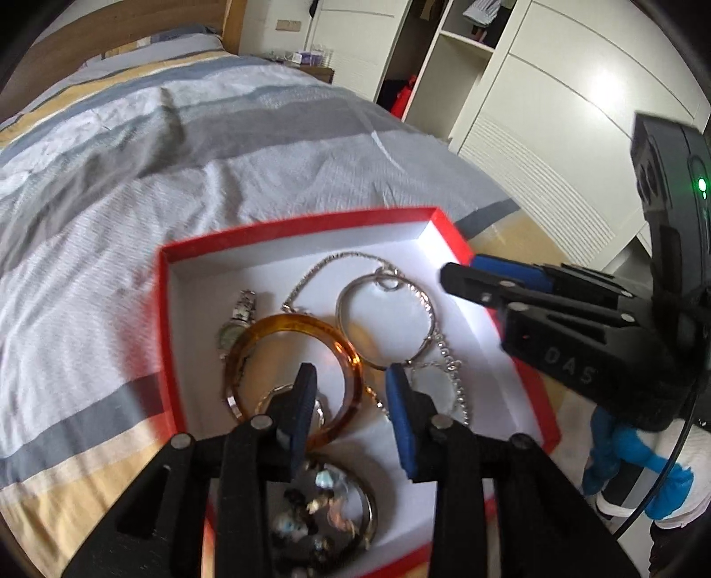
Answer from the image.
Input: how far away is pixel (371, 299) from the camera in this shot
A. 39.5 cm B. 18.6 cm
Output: B.
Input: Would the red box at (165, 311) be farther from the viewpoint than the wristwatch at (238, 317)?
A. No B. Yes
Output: A.
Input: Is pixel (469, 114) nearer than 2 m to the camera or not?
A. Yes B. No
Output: A.
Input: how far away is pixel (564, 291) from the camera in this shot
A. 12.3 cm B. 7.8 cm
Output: A.
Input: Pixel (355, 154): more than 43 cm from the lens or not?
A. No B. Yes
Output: A.
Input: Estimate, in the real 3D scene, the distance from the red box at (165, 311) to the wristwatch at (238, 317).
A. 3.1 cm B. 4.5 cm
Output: B.
